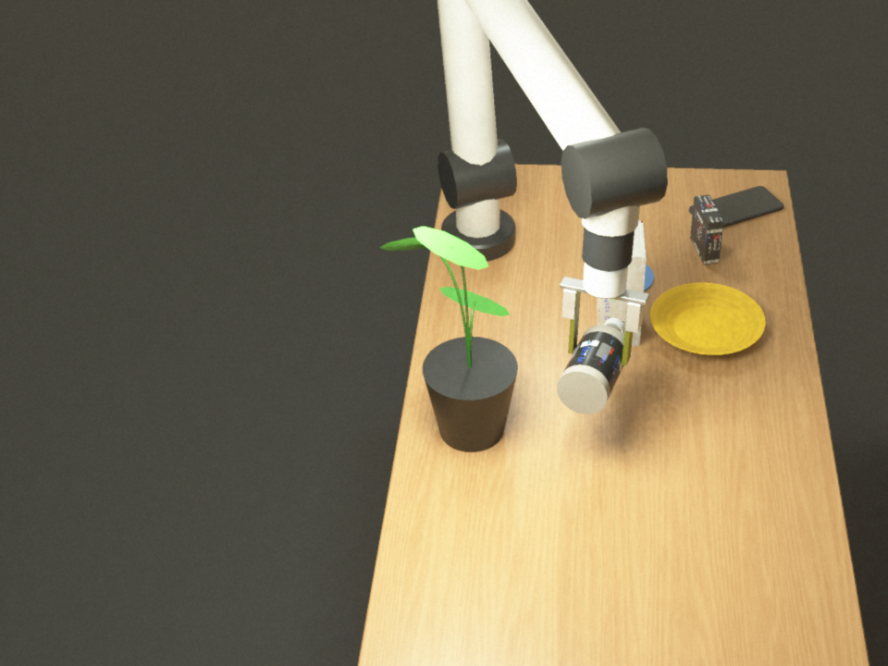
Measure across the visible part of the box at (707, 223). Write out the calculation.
Actual size ≈ 11.0 cm
Edges: (703, 264), (710, 196)
Size in pixels = √((710 - 703)² + (264 - 196)²) = 68 px
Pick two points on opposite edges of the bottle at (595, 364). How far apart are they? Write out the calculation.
Actual size ≈ 6.8 cm
Edges: (572, 353), (618, 376)
Size in pixels = √((618 - 572)² + (376 - 353)²) = 51 px
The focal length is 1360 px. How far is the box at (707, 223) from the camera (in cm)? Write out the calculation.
Depth = focal length × actual size / size in pixels = 1360 × 11.0 / 68 = 220.0 cm
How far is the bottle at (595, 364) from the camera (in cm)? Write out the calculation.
Depth = focal length × actual size / size in pixels = 1360 × 6.8 / 51 = 181.3 cm
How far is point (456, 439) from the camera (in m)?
1.916
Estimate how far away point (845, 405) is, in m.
2.946
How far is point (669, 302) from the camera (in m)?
2.147
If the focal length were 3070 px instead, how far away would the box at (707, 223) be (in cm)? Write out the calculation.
Depth = focal length × actual size / size in pixels = 3070 × 11.0 / 68 = 496.6 cm
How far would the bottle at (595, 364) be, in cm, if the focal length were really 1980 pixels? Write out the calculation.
Depth = focal length × actual size / size in pixels = 1980 × 6.8 / 51 = 264.0 cm
